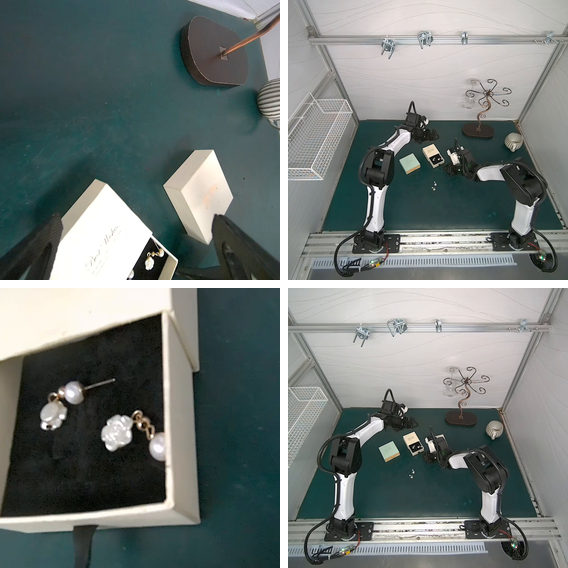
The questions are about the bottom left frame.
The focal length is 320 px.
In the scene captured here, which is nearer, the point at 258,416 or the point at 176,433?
the point at 176,433

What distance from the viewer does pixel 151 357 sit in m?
0.124

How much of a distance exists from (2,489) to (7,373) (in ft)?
0.153

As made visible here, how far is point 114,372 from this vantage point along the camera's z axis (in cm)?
12.7

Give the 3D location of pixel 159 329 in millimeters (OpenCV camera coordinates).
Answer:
(7, -34, 126)

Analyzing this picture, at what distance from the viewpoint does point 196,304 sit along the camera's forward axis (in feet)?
0.480

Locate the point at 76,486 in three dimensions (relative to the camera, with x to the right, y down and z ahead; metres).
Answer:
(-0.023, 0.020, 0.113)

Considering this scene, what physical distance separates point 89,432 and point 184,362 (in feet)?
0.140

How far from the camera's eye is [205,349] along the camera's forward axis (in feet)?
0.465

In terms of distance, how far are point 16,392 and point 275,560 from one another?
0.385 ft

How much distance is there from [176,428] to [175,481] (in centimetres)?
1.7

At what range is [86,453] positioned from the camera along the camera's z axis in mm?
118

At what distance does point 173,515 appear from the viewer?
0.309ft

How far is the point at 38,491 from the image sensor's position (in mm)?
118

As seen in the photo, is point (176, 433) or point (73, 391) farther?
point (73, 391)

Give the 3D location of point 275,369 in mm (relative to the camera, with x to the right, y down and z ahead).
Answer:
(50, -19, 127)

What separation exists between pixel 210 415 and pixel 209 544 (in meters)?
0.047

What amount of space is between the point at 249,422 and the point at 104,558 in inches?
2.90

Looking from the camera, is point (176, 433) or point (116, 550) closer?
point (176, 433)

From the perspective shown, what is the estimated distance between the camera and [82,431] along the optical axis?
0.401 feet

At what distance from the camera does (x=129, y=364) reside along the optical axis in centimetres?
12.7
